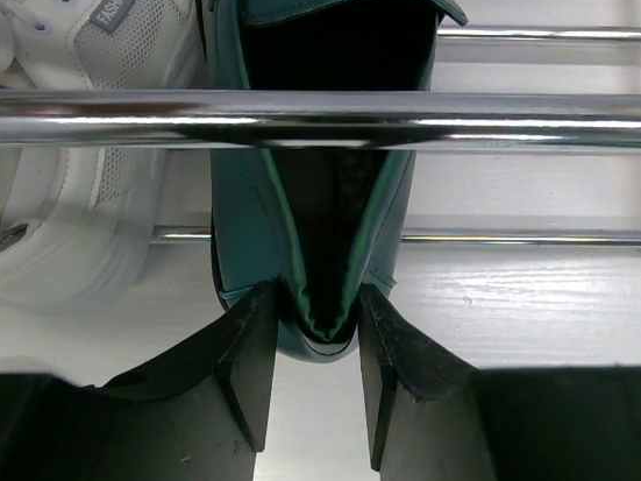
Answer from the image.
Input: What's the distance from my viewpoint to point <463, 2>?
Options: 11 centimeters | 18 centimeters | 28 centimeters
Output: 28 centimeters
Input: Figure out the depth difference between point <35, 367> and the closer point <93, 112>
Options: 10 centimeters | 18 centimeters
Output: 18 centimeters
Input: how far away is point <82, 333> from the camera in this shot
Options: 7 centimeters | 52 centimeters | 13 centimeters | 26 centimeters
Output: 26 centimeters
